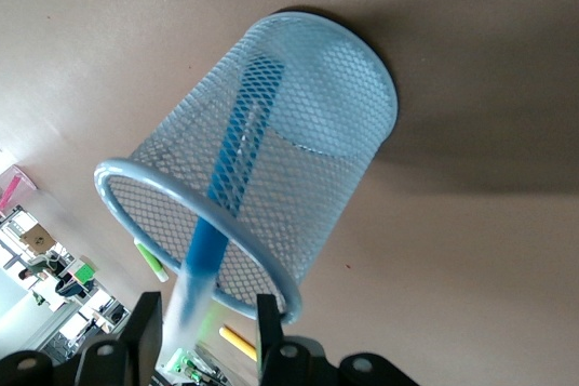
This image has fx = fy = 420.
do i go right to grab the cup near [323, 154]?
yes
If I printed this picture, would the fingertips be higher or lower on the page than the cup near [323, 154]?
lower
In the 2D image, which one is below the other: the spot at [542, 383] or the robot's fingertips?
the spot at [542, 383]
